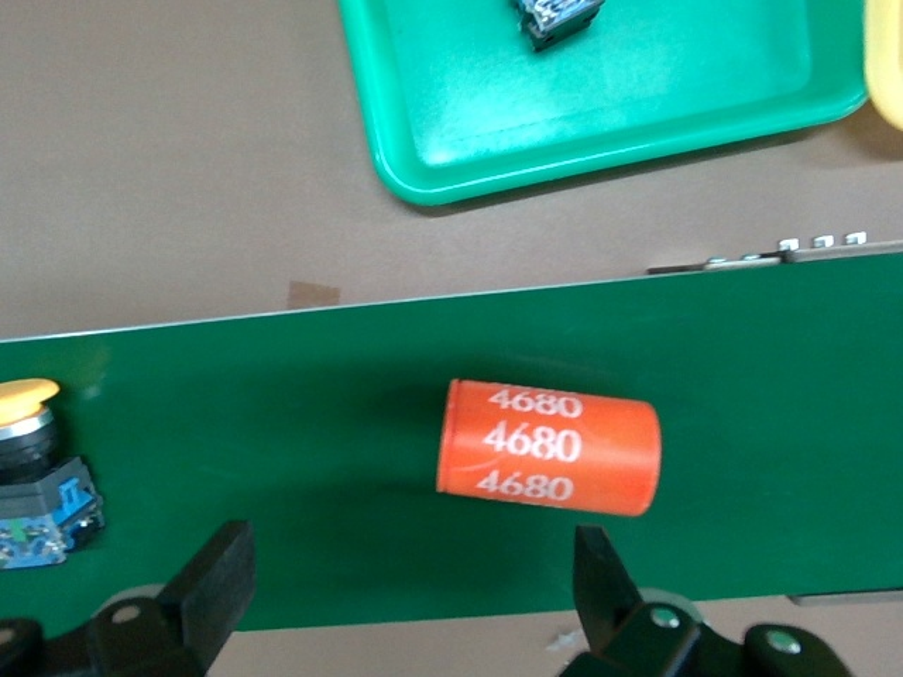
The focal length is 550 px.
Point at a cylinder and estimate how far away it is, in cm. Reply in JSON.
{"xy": [549, 446], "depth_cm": 17.0}
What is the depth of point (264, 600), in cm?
25.5
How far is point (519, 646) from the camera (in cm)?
32.7
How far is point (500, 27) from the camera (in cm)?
28.5
